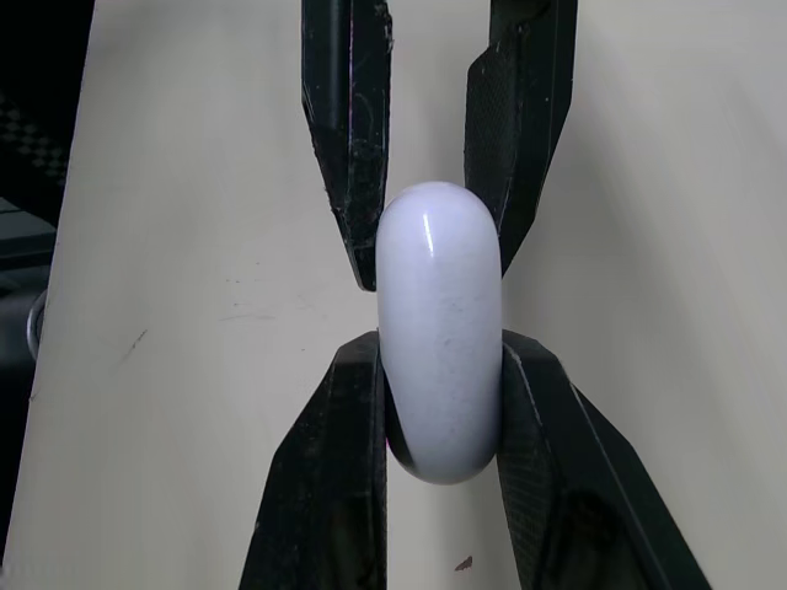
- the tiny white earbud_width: 0.8 in
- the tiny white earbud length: 1.9 in
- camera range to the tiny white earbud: 2.8 in
